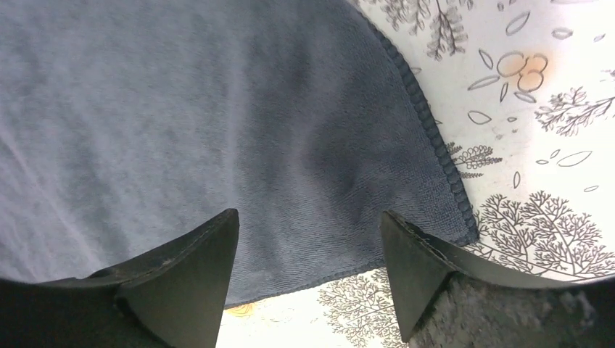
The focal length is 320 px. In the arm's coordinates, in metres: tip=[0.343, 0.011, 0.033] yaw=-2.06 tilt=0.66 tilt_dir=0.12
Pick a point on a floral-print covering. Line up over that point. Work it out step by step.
Floral-print covering: at (511, 58)
Spot straight below the gripper: (331, 192)
Gap right in the image ≈ 0.074 m
Gap up in the image ≈ 0.069 m
Image right, in the arm's axes = (cos(yaw), sin(yaw)) = (cos(-2.06), sin(-2.06)) = (-0.470, -0.883)
Image up, in the arm's axes = (-sin(yaw), cos(yaw)) = (0.883, -0.470)
Move = gap right * image right + gap up * image up = 0.074 * (-0.470, -0.883) + 0.069 * (0.883, -0.470) = (0.026, -0.098) m
New position = tip + move = (0.343, 0.011) + (0.026, -0.098) = (0.369, -0.087) m
Distance to move = sqrt(0.026^2 + (-0.098)^2) = 0.101 m
Lined up to begin with (within 0.02 m)? 0.101 >= 0.02, so no
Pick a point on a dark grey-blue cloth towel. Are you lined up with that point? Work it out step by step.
Dark grey-blue cloth towel: at (191, 108)
Spot straight below the gripper: (331, 192)
Gap right in the image ≈ -0.094 m
Gap up in the image ≈ 0.041 m
Image right, in the arm's axes = (cos(yaw), sin(yaw)) = (cos(-2.06), sin(-2.06)) = (-0.470, -0.883)
Image up, in the arm's axes = (-sin(yaw), cos(yaw)) = (0.883, -0.470)
Move = gap right * image right + gap up * image up = -0.094 * (-0.470, -0.883) + 0.041 * (0.883, -0.470) = (0.080, 0.064) m
New position = tip + move = (0.343, 0.011) + (0.080, 0.064) = (0.423, 0.075) m
Distance to move = sqrt(0.080^2 + 0.064^2) = 0.102 m
Lined up (within 0.02 m)? 0.102 >= 0.02, so no
